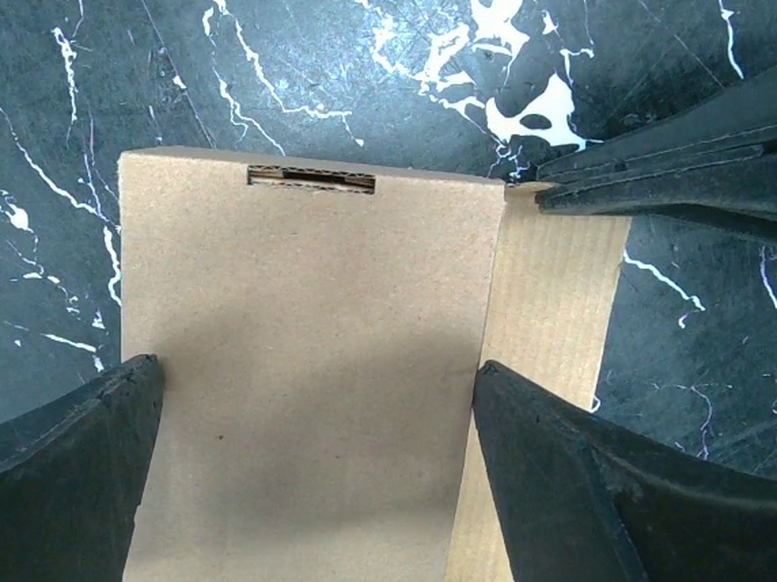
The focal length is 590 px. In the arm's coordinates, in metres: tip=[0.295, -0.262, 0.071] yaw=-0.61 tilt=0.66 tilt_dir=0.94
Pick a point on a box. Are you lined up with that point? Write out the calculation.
Box: pixel (313, 296)
Where the gripper would land, going straight down: (315, 372)
Error right in the image ≈ 0.000 m
Error up in the image ≈ 0.019 m
Image right, in the arm's axes = (cos(yaw), sin(yaw)) = (cos(-0.61), sin(-0.61)) = (0.820, -0.573)
Image up, in the arm's axes = (-sin(yaw), cos(yaw)) = (0.573, 0.820)
Move = error right × image right + error up × image up = 0.000 × (0.820, -0.573) + 0.019 × (0.573, 0.820) = (0.011, 0.016) m
Goal = tip + move = (0.295, -0.262) + (0.011, 0.016) = (0.306, -0.246) m
Length of the move = √(0.011² + 0.016²) = 0.019 m
Lined up (within 0.02 m)? 0.019 < 0.02, so yes
